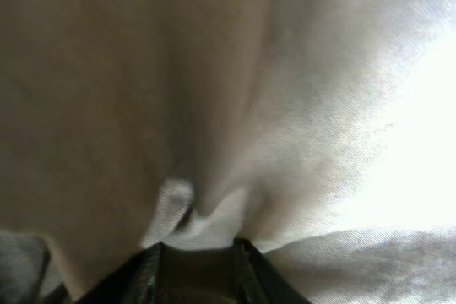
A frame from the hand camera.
[INFO] sideways offset of the cream garment @ x=274, y=108 from fingertips: 0.8 in to the right.
[INFO] TCP vertical move in camera frame for the cream garment @ x=274, y=108: Up.
